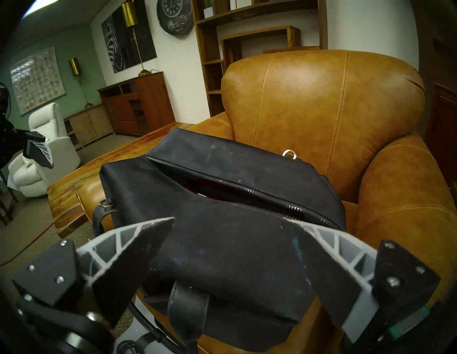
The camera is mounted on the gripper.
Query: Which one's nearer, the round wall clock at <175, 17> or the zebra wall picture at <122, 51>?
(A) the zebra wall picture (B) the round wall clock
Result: B
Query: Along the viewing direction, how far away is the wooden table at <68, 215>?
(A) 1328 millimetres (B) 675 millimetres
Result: B
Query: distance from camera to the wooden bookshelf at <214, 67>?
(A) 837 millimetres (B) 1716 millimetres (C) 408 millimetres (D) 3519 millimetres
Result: B
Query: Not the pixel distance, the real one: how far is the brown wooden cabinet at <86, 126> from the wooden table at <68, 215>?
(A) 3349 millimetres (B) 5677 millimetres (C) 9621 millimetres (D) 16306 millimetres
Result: A
